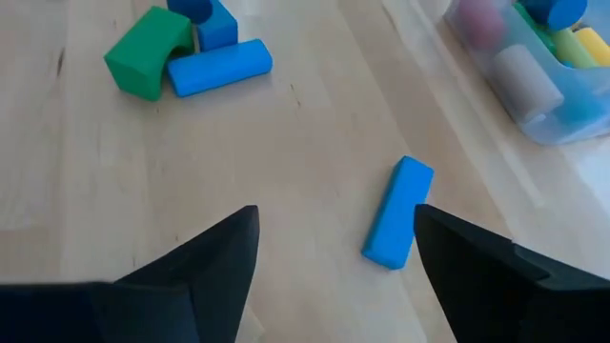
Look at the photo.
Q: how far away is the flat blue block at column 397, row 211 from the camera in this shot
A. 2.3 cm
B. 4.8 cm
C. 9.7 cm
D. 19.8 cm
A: D
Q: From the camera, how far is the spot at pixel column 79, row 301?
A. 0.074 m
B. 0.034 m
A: B
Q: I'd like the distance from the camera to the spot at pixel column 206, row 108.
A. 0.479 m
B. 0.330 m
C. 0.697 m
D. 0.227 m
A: D
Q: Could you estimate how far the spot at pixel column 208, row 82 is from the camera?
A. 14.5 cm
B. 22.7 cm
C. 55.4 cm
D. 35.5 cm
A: B
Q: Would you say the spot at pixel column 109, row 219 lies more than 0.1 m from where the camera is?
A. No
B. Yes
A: B
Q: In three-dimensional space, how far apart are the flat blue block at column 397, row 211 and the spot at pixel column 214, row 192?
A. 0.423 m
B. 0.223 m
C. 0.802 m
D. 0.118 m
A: D
